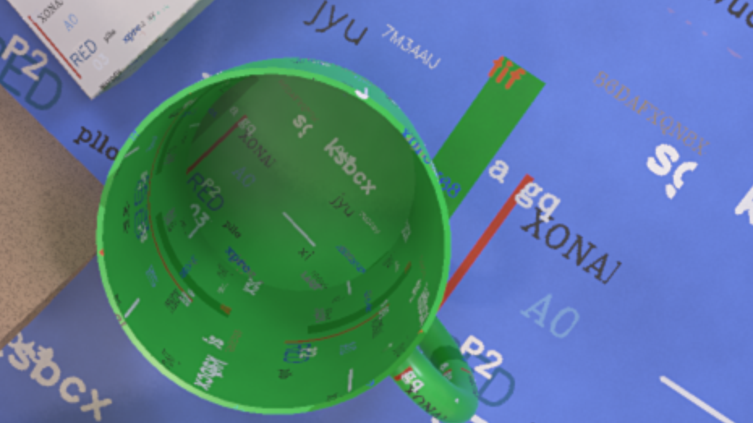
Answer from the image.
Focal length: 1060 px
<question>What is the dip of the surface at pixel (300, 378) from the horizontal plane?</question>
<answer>89°.</answer>
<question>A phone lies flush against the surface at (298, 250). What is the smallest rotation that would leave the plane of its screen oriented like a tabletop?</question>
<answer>0°.</answer>
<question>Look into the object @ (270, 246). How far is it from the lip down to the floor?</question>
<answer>3.4 inches.</answer>
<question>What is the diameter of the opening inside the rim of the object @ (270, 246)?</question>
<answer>3.2 inches.</answer>
